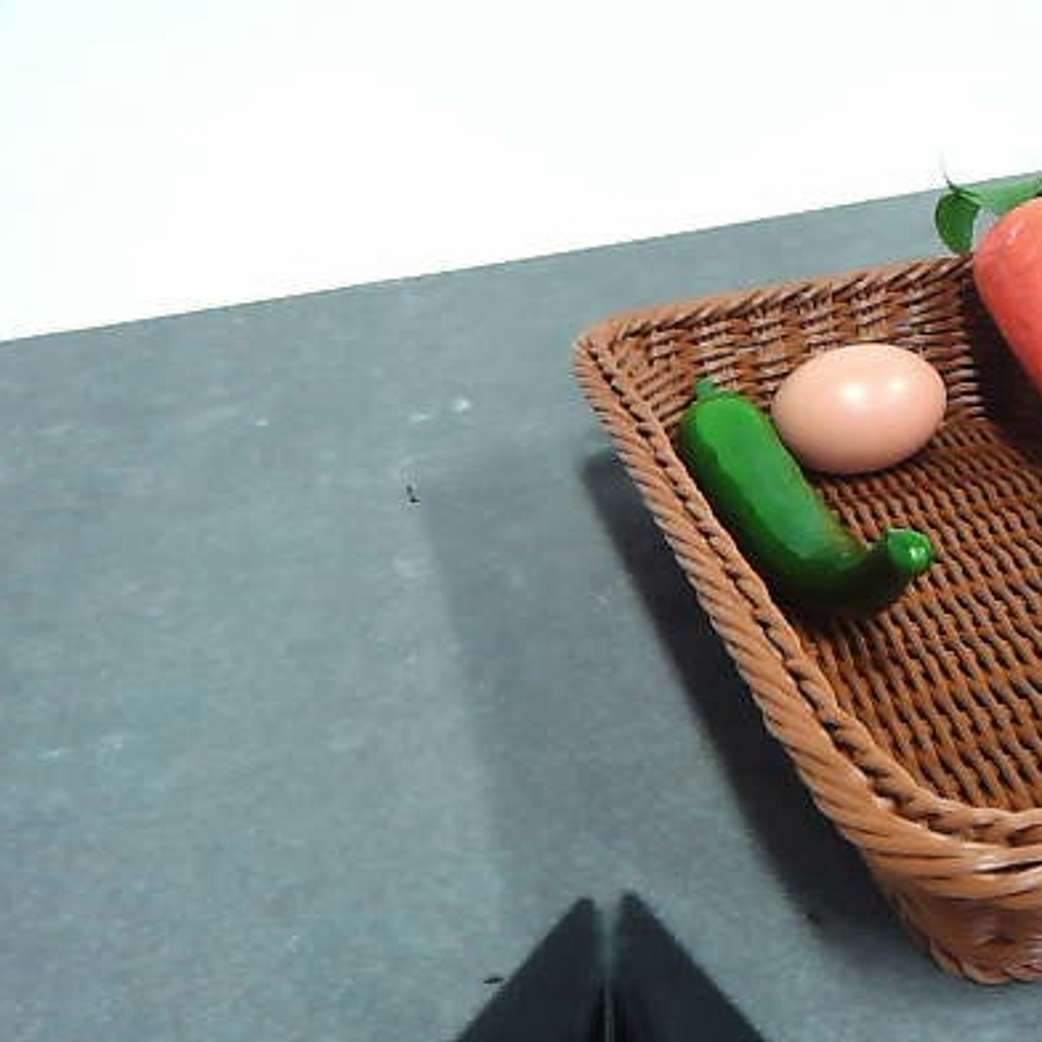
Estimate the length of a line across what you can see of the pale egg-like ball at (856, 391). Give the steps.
Physical size ~ 4.5 cm
Endpoints: (848, 345), (871, 471)
Apparent size = sqrt((871 - 848)**2 + (471 - 345)**2) = 128 px
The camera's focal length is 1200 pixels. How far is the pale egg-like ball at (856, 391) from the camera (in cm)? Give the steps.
Depth = focal length * physical size / apparent size = 1200 * 4.5 / 128 = 42.2 cm
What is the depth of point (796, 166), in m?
0.742
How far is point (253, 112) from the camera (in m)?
0.660
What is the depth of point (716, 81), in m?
0.704
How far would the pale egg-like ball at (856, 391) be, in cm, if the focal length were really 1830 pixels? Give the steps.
Depth = focal length * physical size / apparent size = 1830 * 4.5 / 128 = 64.3 cm
